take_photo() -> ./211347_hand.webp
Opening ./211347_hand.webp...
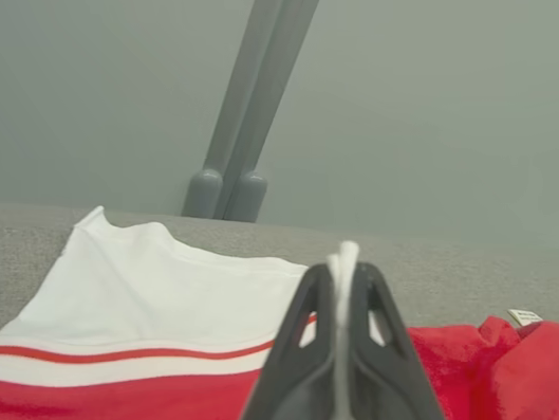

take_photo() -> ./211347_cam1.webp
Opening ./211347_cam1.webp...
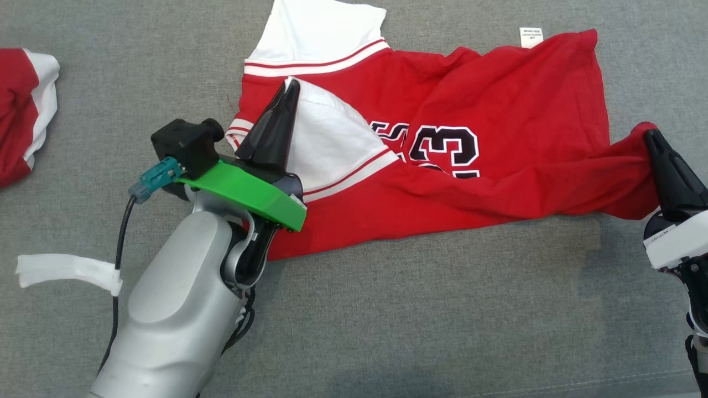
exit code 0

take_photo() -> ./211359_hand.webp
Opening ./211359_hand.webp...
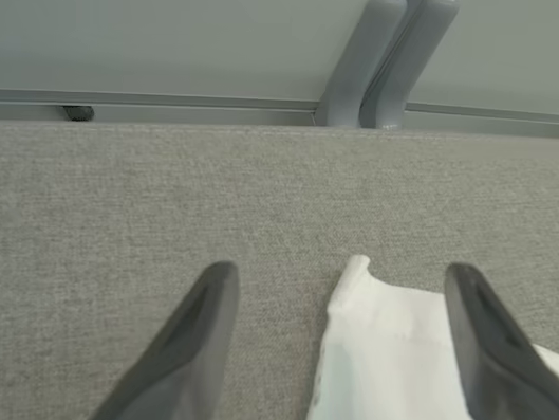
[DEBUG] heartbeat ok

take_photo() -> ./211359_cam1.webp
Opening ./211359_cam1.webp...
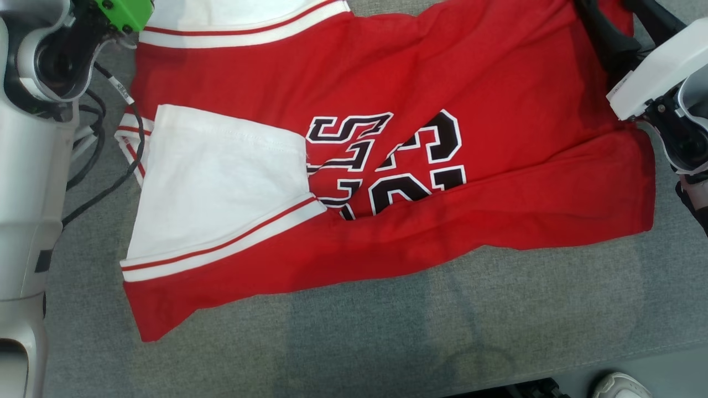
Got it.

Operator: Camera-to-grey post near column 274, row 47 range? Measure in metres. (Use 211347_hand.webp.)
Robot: roughly 0.610 metres
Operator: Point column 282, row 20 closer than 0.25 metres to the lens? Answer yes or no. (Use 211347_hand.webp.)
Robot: no
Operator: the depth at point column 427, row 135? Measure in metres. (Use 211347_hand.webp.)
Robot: roughly 0.768 metres
